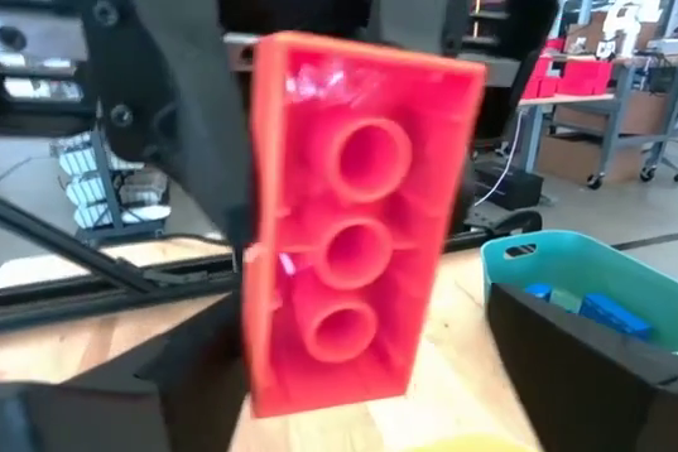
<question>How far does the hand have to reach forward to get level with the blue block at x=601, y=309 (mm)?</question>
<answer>262 mm.</answer>
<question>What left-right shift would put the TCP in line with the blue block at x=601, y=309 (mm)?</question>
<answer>261 mm right.</answer>
